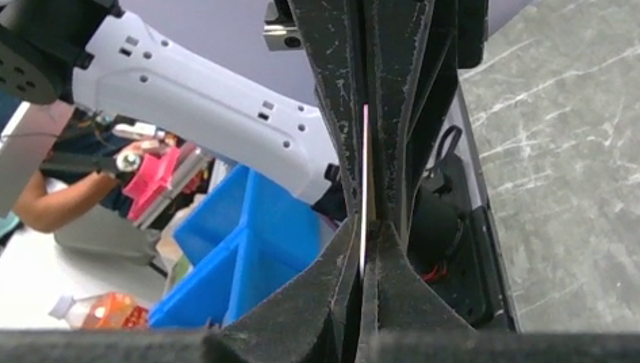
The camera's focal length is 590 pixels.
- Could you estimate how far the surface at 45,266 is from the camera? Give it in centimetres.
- It's roughly 280.2 centimetres from the lens.
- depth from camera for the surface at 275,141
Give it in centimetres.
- Approximately 44.6 centimetres.
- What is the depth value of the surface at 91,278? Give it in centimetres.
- It's about 283.6 centimetres away.
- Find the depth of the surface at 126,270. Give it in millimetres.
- It's roughly 2940 millimetres from the lens.
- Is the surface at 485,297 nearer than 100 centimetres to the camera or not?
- Yes
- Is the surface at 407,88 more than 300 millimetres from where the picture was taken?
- No
